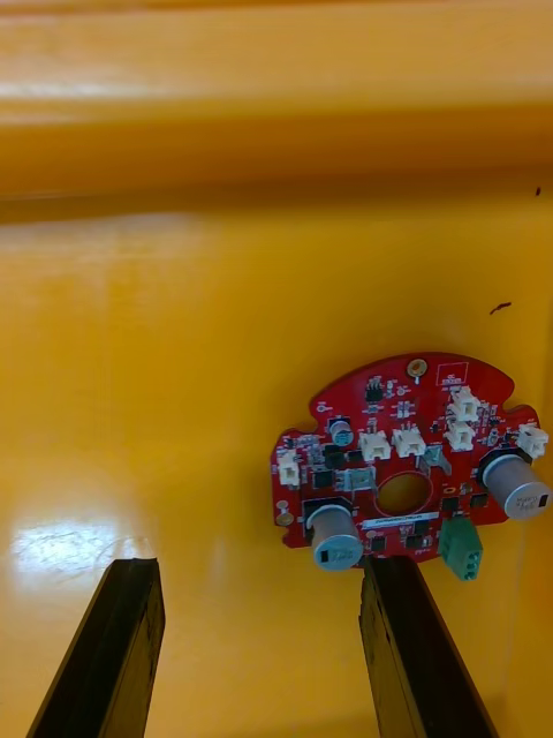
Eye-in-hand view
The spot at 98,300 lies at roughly 5.4in from the camera.
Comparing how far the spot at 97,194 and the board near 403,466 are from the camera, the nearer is the spot at 97,194.
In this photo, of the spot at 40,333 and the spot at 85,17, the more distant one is the spot at 40,333.
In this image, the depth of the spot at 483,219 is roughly 5.5in.
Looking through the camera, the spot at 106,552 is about 6.4in away.
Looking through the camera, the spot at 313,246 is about 5.4in away.
